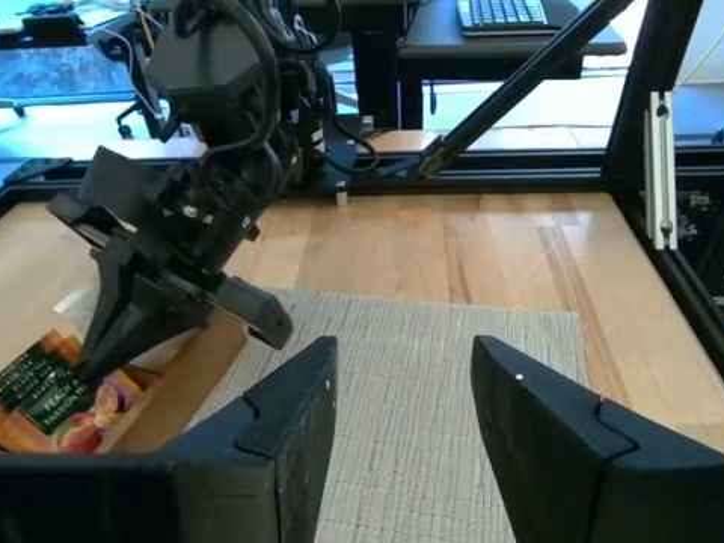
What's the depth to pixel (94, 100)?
It's roughly 3071 mm from the lens.
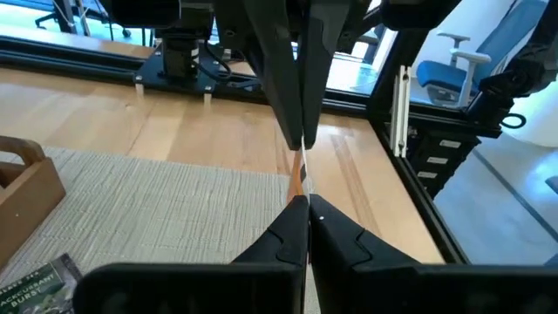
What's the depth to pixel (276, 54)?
It's roughly 118 mm from the lens.
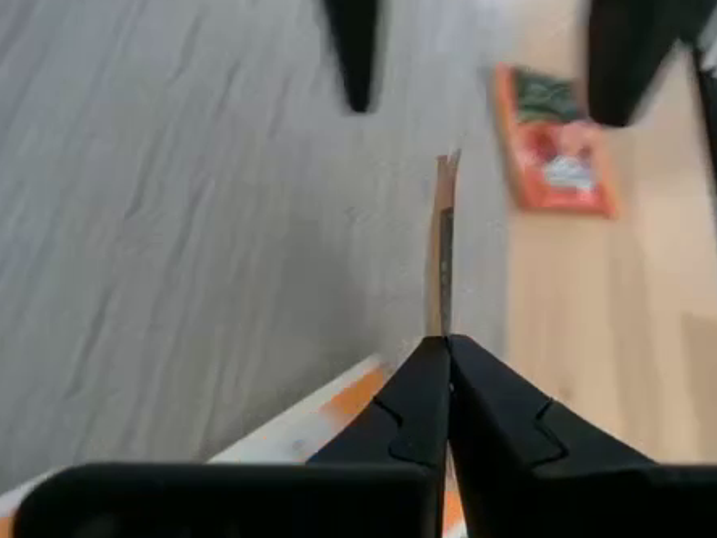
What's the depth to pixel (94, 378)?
It's roughly 149 mm from the lens.
